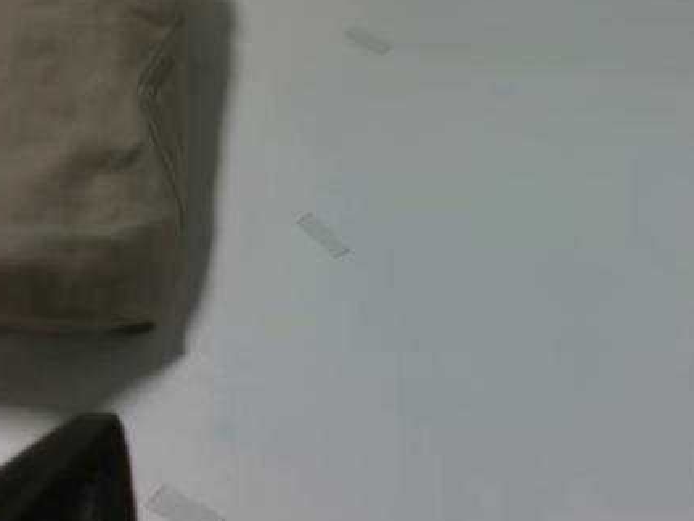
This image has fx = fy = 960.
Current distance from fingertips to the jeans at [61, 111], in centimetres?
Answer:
35.1 centimetres
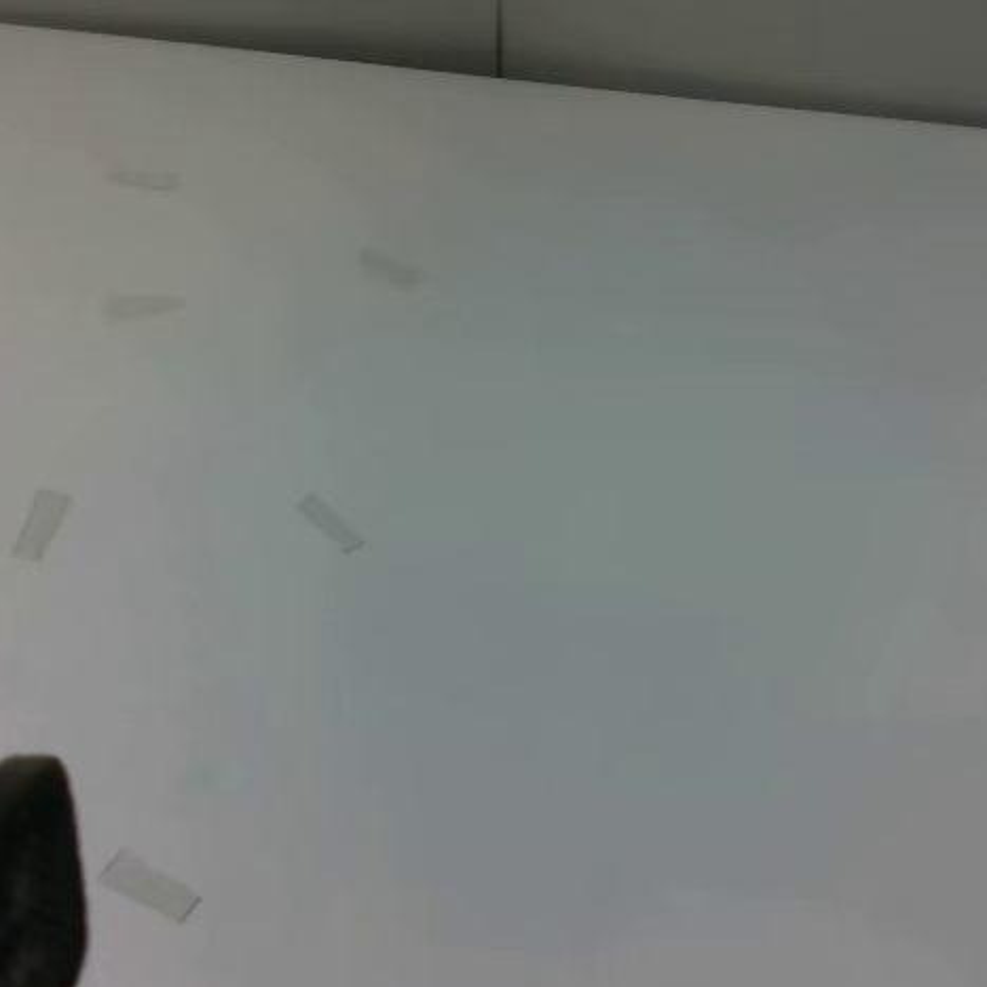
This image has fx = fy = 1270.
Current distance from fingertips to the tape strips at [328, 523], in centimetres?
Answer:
34.8 centimetres
